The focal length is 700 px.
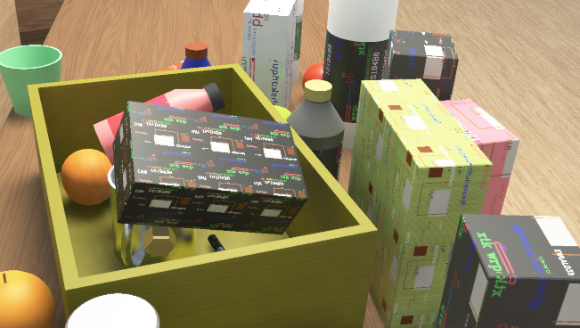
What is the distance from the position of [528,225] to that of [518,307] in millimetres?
62

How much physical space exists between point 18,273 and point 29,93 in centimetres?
26.4

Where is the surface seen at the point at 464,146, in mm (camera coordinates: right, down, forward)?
(147, -15, 599)

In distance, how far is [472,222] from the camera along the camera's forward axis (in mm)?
468

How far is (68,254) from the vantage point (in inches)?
21.52

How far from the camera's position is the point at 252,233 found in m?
0.782

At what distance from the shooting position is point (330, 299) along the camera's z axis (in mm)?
622

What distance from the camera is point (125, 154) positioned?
0.591 meters

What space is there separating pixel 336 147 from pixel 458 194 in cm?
21.9

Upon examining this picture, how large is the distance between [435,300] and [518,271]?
227 mm

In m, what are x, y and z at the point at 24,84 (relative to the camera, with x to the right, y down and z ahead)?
(-0.369, -0.111, 0.962)

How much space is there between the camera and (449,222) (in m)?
0.600

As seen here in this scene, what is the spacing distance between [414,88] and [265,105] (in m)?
0.182

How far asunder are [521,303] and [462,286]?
0.045m

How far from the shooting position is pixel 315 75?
1.056 meters

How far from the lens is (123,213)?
0.583m

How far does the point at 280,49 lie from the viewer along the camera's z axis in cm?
95.2

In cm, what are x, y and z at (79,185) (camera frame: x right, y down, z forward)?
(-23.3, 2.4, 76.9)
